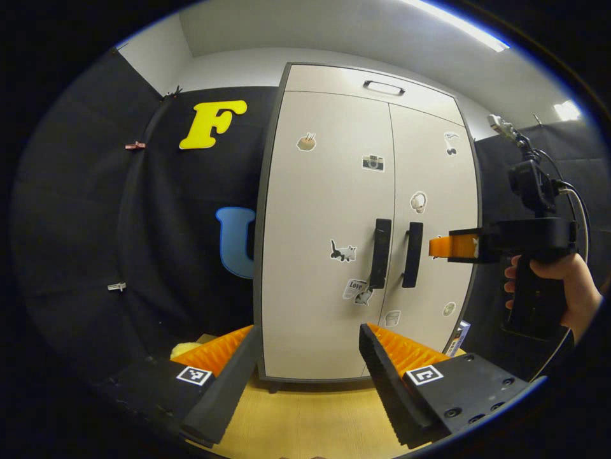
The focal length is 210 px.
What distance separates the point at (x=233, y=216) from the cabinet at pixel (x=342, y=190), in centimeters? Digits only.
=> 49
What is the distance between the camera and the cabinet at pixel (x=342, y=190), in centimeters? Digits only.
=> 38
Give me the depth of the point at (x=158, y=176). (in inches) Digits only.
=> 27
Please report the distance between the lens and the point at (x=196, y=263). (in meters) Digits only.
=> 0.73
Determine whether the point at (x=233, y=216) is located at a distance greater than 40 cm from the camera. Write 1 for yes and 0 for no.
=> 1
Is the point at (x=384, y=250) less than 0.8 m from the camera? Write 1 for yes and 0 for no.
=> 1
